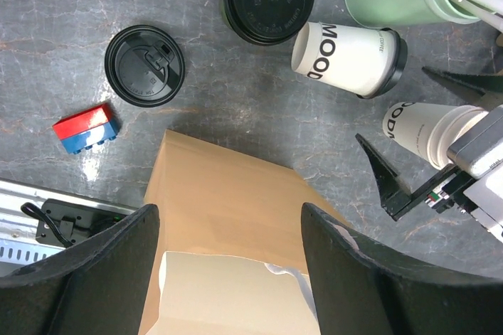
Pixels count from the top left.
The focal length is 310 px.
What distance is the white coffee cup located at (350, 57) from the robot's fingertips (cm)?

~28.3 cm.

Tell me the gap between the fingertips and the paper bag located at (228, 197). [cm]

~12.9 cm.

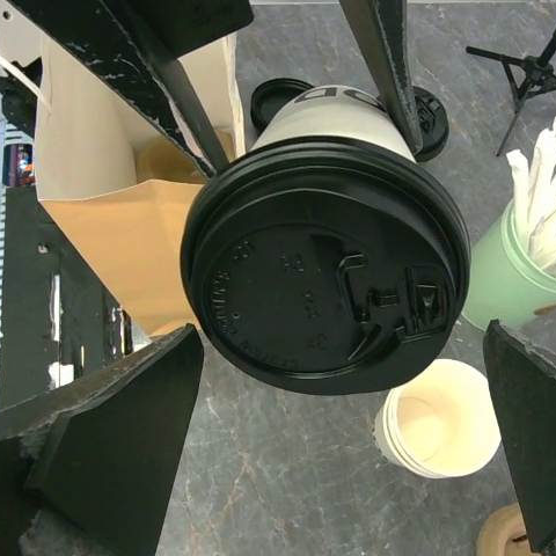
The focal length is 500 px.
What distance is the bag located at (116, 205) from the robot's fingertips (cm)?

~19.6 cm.

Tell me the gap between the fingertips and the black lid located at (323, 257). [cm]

~2.6 cm.

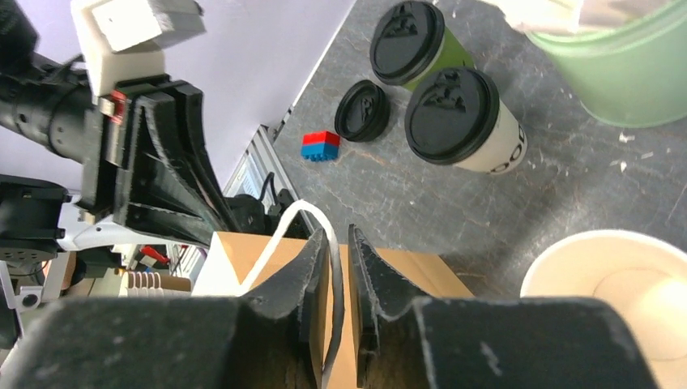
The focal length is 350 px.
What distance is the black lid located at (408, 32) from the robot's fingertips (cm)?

~28.8 cm.

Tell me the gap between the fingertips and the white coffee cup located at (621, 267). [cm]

~22.9 cm.

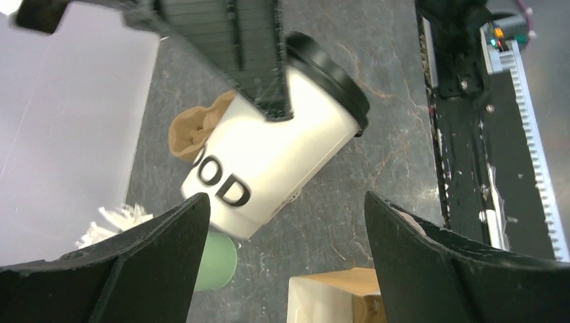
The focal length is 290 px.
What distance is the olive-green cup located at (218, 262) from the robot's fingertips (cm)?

~40.2 cm.

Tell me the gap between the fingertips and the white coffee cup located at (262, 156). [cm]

~3.2 cm.

